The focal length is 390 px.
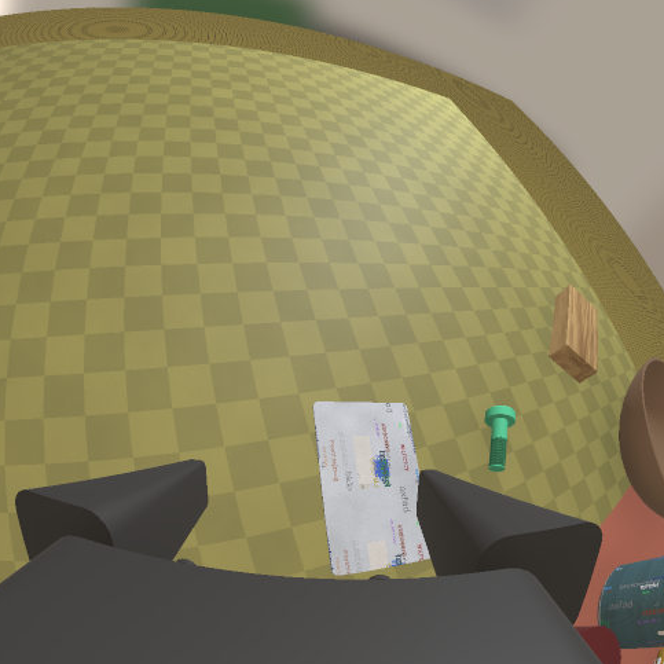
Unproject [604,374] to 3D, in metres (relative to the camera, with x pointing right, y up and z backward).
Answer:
(0.252, -0.042, -0.302)

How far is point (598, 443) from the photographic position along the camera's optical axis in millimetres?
253

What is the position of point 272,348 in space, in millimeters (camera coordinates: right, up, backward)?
(-31, -9, -203)

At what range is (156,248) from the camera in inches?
8.21

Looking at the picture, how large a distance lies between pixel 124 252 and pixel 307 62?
1.291ft

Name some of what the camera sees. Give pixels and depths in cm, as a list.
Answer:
- bolt (499, 435): 20.7 cm
- block (575, 334): 27.7 cm
- card (369, 485): 18.0 cm

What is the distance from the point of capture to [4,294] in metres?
0.159

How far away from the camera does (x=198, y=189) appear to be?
0.244 m

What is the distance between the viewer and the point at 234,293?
8.34 inches

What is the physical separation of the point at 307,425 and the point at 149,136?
0.802 feet

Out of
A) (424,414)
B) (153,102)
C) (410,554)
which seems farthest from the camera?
(153,102)

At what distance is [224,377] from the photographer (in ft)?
0.608

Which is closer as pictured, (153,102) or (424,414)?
(424,414)

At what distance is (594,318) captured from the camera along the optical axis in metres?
0.305

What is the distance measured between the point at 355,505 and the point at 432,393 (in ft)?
0.272

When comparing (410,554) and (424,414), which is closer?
(410,554)

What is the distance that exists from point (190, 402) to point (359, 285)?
12.8 centimetres

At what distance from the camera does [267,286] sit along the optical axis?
0.222 m
